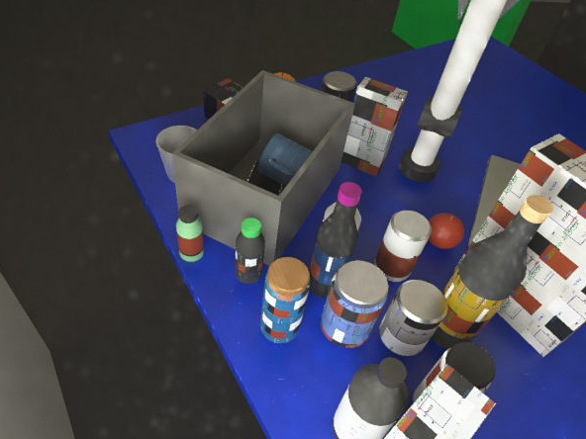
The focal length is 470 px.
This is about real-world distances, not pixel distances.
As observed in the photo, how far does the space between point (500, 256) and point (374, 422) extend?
260 mm

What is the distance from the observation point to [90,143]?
7.061ft

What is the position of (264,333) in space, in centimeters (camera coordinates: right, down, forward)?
(-4.4, 17.7, 73.3)

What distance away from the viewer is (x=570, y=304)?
27.54 inches

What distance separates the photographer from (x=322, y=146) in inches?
31.55

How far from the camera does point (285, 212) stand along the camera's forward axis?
754 millimetres

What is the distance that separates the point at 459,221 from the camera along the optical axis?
0.876m

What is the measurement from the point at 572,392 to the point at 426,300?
0.280 m

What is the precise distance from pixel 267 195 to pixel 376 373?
1.001ft

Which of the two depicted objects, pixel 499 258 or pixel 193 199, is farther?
pixel 193 199

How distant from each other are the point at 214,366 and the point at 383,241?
0.933 metres

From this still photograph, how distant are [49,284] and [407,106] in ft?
4.405

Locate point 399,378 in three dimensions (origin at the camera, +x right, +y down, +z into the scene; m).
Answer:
(0.115, 0.172, 0.519)

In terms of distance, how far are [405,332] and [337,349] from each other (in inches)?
4.39

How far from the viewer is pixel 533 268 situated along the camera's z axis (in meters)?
0.730

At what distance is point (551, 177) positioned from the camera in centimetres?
65.0

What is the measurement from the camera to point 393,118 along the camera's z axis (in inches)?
35.70

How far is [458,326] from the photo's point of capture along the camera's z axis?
0.717 m

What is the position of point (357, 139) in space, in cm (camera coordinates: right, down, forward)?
(13.2, -16.4, 97.8)
